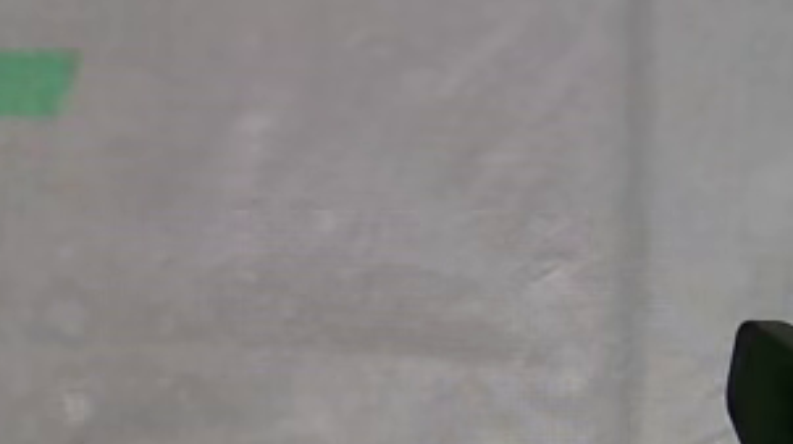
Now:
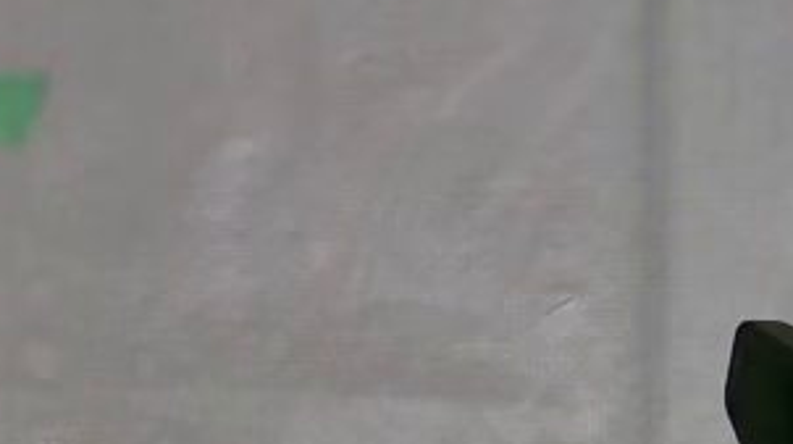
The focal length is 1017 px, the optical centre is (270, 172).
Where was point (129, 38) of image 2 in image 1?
[153, 18]
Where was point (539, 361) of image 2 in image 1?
[529, 322]
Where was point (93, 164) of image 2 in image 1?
[117, 135]
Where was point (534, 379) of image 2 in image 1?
[524, 339]
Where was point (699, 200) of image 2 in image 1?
[679, 175]
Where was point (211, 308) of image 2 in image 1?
[226, 270]
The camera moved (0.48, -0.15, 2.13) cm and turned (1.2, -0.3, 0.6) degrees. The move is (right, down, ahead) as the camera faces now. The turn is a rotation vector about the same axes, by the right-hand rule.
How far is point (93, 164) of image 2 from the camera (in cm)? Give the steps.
In image 1: (117, 135)
Lens distortion: small
With the camera's turn undone = (117, 135) rotated by (-1.2, 0.3, -0.6) degrees = (122, 158)
Disparity in x = 122 − 93 = 29 px
Pixels from centre = 122 − 270 = -148 px
Depth = (focal length × move right − pixels from centre × move ahead) / disparity = (1017 × 0.48 − (-148) × 2.13) / 29 = (488.16 − (-315.24)) / 29 = 803.4 / 29 = 27.7 cm
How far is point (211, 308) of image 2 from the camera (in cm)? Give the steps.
In image 1: (226, 270)
Lens distortion: small
With the camera's turn undone = (226, 270) rotated by (-1.2, 0.3, -0.6) degrees = (232, 292)
Disparity in x = 232 − 211 = 21 px
Pixels from centre = 232 − 270 = -38 px
Depth = (focal length × move right − pixels from centre × move ahead) / disparity = (1017 × 0.48 − (-38) × 2.13) / 21 = (488.16 − (-80.94)) / 21 = 569.1 / 21 = 27.1 cm
